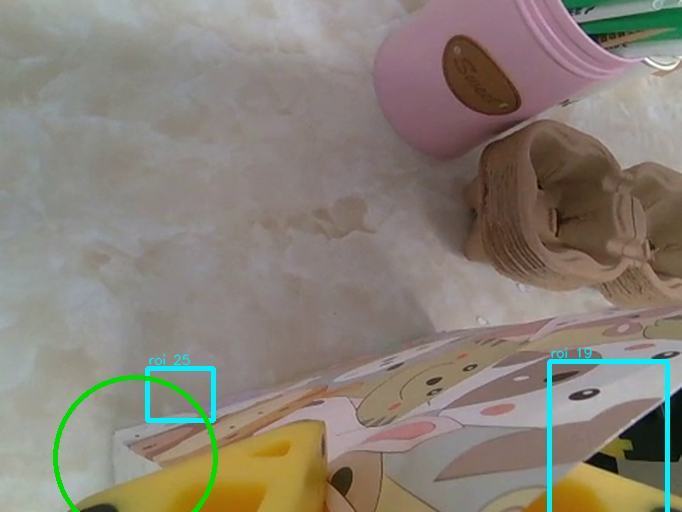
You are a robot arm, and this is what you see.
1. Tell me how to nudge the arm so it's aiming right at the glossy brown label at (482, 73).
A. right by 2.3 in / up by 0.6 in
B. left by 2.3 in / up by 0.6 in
A
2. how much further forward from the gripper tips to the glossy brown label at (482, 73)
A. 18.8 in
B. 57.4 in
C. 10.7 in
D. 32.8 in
C
